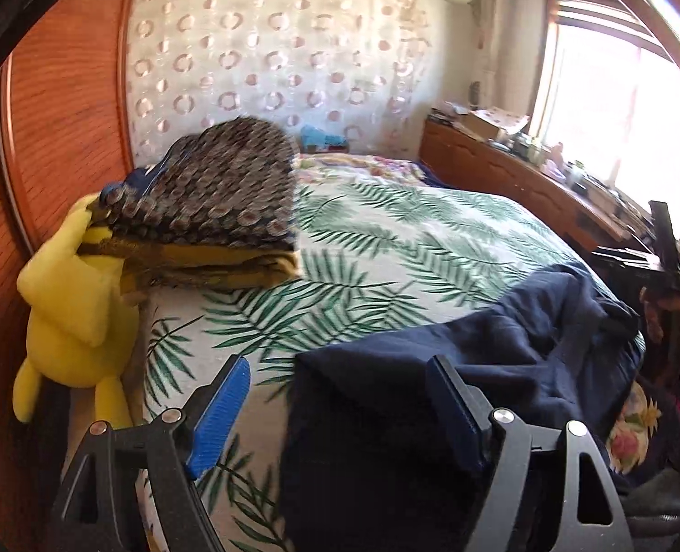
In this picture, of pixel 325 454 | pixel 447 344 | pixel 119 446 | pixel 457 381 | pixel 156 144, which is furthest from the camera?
pixel 156 144

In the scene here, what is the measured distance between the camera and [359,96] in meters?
1.763

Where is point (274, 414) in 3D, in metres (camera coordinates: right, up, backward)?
(-0.041, -0.087, -0.159)

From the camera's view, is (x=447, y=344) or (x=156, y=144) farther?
(x=156, y=144)

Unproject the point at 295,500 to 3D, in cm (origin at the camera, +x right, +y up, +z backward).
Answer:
(-2.4, -12.0, -11.4)

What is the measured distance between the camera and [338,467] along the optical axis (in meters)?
0.128

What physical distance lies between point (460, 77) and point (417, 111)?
54.7 centimetres

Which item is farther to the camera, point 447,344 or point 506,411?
point 447,344

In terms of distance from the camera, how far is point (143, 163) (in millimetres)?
1576

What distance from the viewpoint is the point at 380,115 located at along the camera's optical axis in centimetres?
188.8

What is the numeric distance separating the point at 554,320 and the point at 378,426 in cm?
20.6

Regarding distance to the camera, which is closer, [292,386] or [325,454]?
[325,454]

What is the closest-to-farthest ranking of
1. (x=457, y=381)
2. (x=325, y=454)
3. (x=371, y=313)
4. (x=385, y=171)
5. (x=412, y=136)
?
(x=457, y=381), (x=325, y=454), (x=371, y=313), (x=385, y=171), (x=412, y=136)

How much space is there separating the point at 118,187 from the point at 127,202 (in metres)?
0.018

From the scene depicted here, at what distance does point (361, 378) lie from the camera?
151 mm

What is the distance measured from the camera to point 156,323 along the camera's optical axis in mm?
196

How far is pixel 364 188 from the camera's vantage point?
1.469 feet

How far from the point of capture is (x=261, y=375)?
0.179 meters

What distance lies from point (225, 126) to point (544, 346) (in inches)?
18.41

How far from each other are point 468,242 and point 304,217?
0.737 ft

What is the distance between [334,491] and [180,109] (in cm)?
213.5

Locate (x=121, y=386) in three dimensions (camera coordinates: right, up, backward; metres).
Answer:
(-0.321, -0.158, -0.296)

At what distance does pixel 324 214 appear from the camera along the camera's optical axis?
0.362 metres
